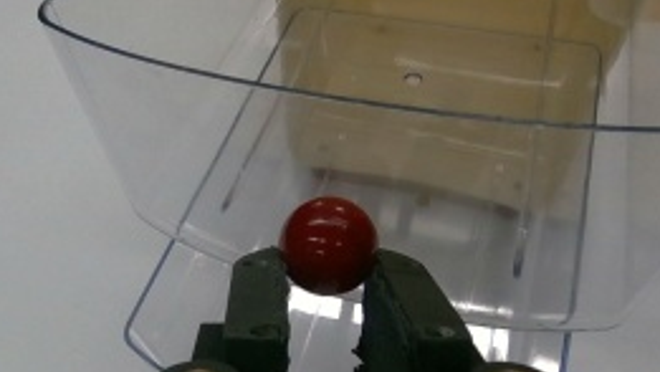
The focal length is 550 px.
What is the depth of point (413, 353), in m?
0.075
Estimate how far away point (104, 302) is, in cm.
24.8
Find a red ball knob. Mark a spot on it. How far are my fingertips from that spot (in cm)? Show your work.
Where the fingertips would meet: pixel (323, 292), depth ≈ 11.2 cm
Red ball knob: pixel (327, 234), depth ≈ 10.4 cm
Forward = object depth - fingertip depth = 10.4 - 11.2 = -0.8 cm
Right of the fingertips ≈ 0.0 cm
Down from the fingertips ≈ -1.1 cm
Straight-line distance = sqrt(forward^2 + right^2 + down^2) = sqrt((-0.8)^2 + 0.0^2 + (-1.1)^2) = 1.4 cm
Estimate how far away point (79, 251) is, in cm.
26.9
